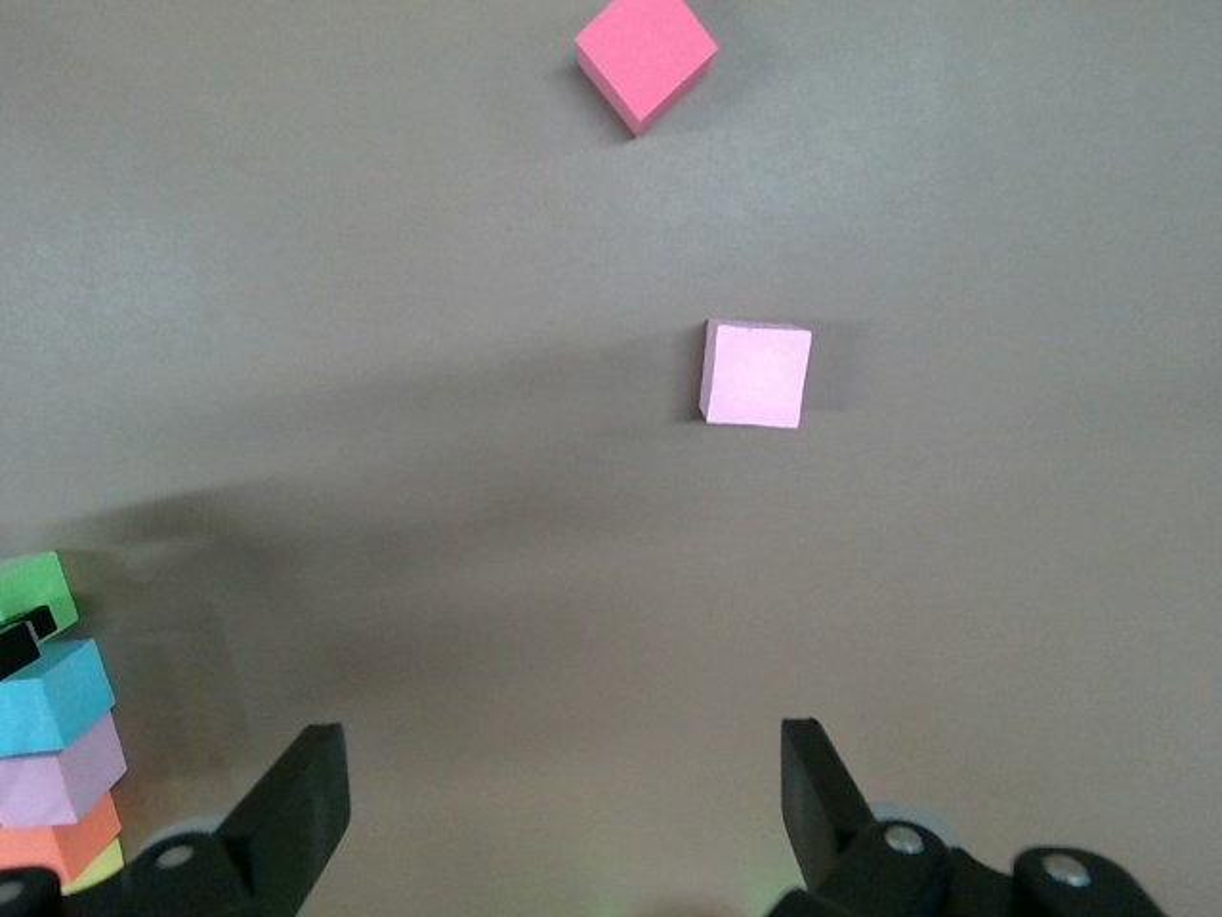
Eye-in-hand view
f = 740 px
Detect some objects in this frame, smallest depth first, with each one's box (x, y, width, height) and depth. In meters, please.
1. light pink cube: [577, 0, 141, 136]; 0.419 m
2. light pink cube: [701, 321, 112, 107]; 0.465 m
3. blue cube: [0, 640, 115, 117]; 0.536 m
4. green cube: [0, 552, 78, 82]; 0.537 m
5. light pink cube: [0, 713, 126, 116]; 0.547 m
6. orange cube: [0, 793, 120, 92]; 0.578 m

